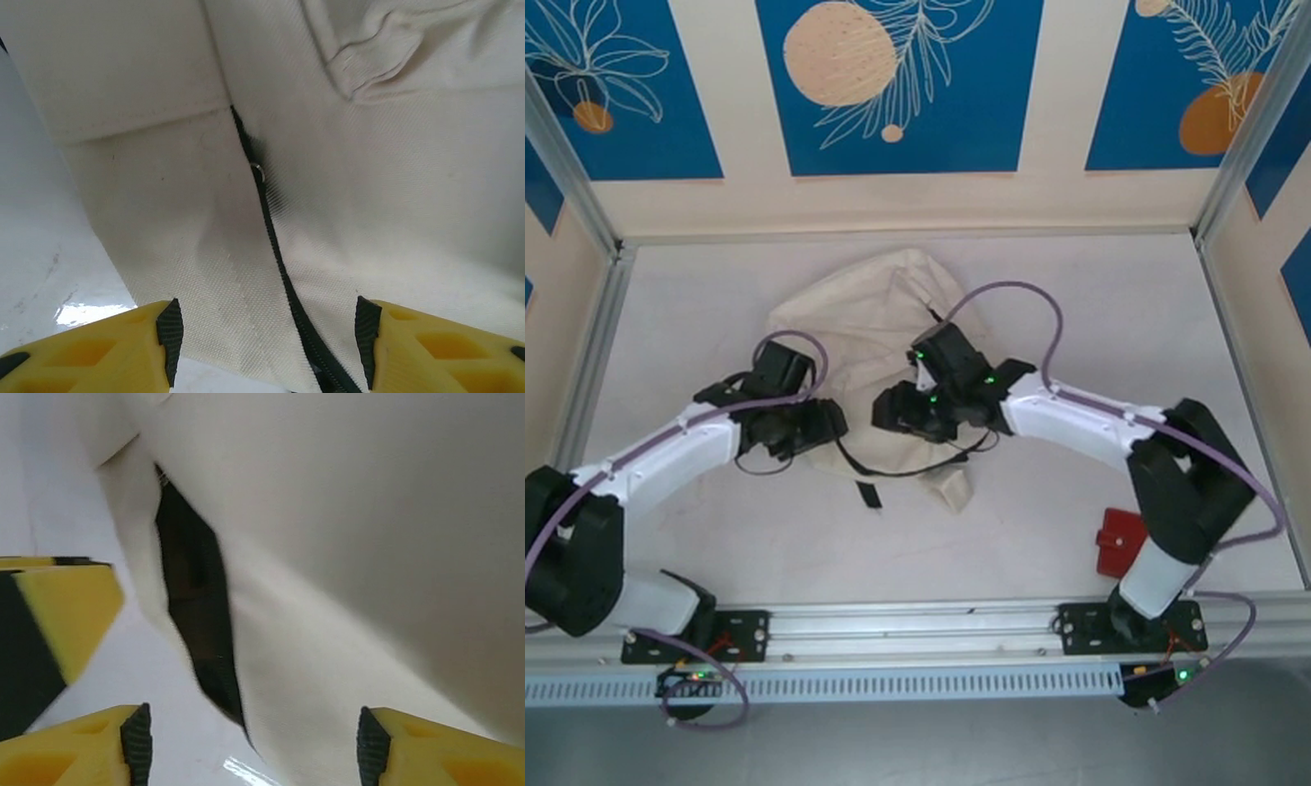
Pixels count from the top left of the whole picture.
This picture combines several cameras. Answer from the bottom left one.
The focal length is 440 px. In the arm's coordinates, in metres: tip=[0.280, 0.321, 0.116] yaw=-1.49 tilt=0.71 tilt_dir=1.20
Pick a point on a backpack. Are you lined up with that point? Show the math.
Backpack: at (397, 524)
Where the gripper would land if lowered straight down: (406, 625)
Offset right in the image ~ -0.005 m
Offset up in the image ~ 0.038 m
Image right, in the arm's axes = (cos(yaw), sin(yaw)) = (cos(-1.49), sin(-1.49)) = (0.081, -0.997)
Image up, in the arm's axes = (-sin(yaw), cos(yaw)) = (0.997, 0.081)
Move = offset right * image right + offset up * image up = -0.005 * (0.081, -0.997) + 0.038 * (0.997, 0.081) = (0.037, 0.008) m
New position = tip + move = (0.280, 0.321) + (0.037, 0.008) = (0.317, 0.329) m
Length of the move = sqrt(0.037**2 + 0.008**2) = 0.038 m
Lined up (within 0.02 m)? 0.038 >= 0.02, so no
